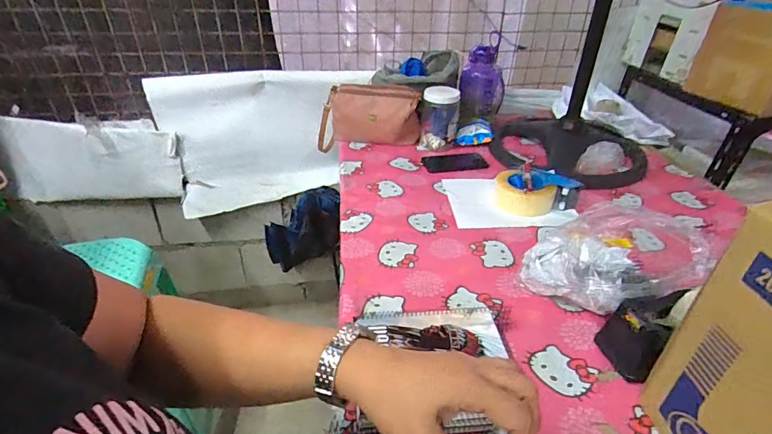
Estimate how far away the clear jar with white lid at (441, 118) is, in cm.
117.1
